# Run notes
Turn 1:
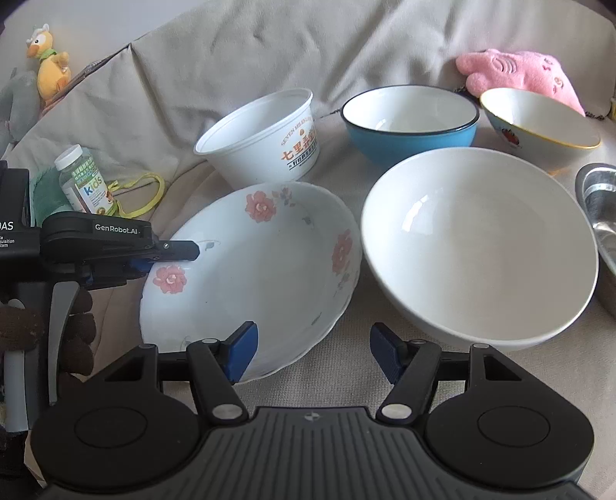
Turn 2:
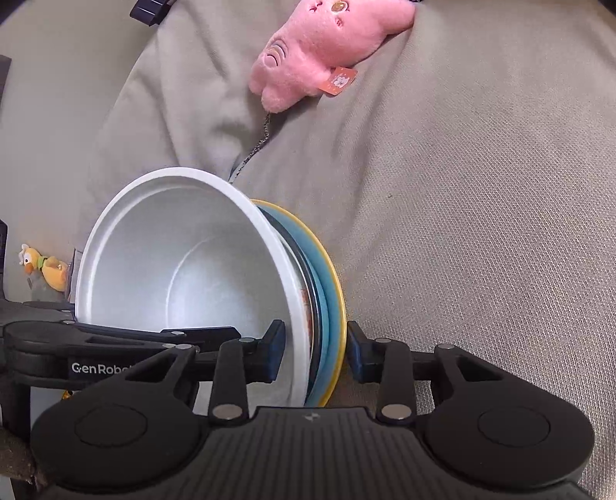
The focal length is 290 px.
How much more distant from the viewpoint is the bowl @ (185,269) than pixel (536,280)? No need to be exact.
~6 centimetres
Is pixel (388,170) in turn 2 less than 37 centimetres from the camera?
Yes
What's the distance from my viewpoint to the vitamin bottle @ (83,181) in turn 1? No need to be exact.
~36 centimetres
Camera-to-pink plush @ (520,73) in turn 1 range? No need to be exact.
~29 centimetres
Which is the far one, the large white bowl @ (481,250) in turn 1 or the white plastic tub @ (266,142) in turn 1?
The white plastic tub
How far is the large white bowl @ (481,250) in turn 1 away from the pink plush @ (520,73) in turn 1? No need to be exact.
~36 centimetres
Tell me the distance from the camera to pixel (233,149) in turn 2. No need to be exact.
~44 centimetres
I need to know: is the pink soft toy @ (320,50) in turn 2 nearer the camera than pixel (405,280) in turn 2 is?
No
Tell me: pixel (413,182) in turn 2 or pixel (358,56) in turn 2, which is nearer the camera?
Pixel (413,182) in turn 2
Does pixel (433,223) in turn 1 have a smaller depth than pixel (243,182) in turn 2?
Yes
